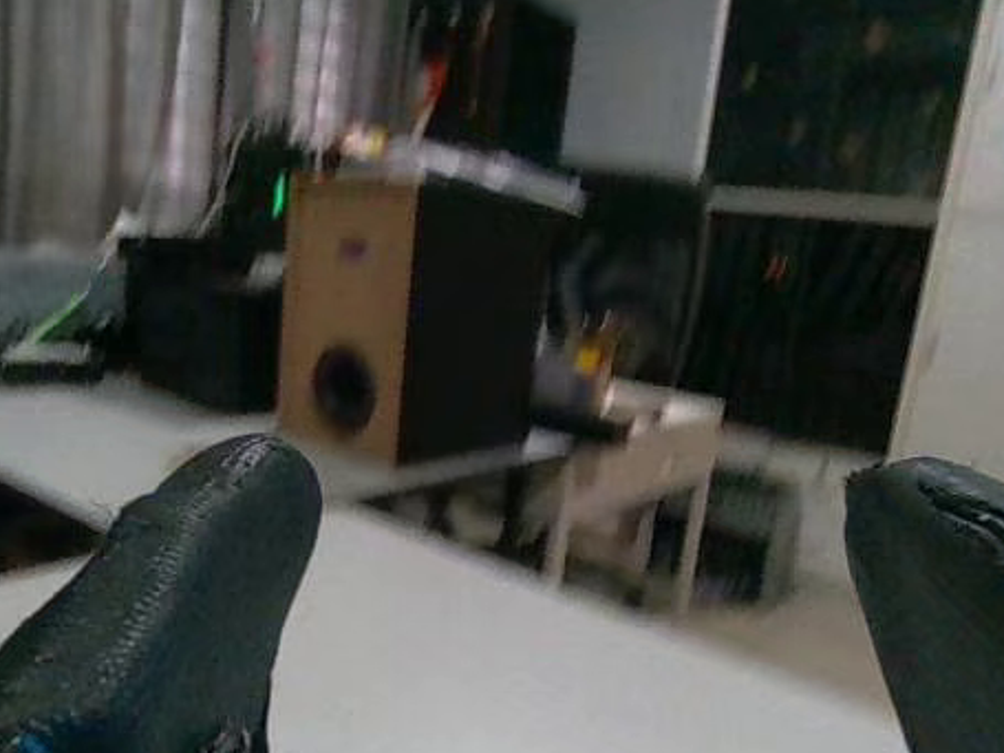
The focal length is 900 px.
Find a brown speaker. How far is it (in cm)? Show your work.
Position in the image: (413, 281)
Edge pixels: (382, 458), (434, 182)
Size in pixels = sqrt((434 - 382)^2 + (458 - 182)^2) = 281 px
Physical size: about 31.8 cm
Distance from the camera = focal length * physical size / size in pixels = 900 * 31.8 / 281 = 101.9 cm
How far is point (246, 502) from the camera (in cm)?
8.4
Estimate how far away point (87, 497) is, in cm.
85.2
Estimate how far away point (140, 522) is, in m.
0.075
